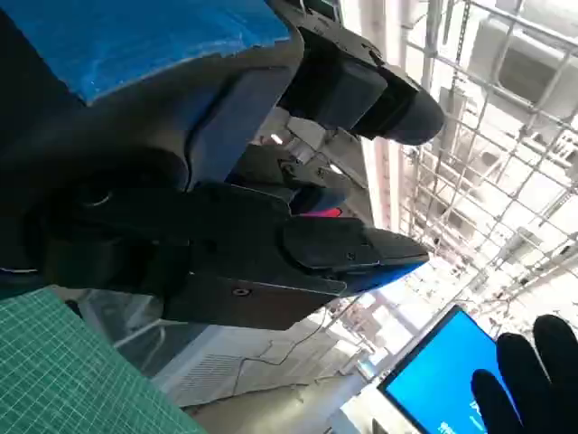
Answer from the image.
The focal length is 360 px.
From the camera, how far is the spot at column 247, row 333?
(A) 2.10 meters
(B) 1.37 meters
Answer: (B)
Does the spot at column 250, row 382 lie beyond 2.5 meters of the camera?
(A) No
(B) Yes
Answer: (A)
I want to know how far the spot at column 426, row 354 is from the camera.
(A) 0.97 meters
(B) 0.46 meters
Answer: (A)
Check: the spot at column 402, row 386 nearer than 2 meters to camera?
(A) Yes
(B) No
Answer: (A)
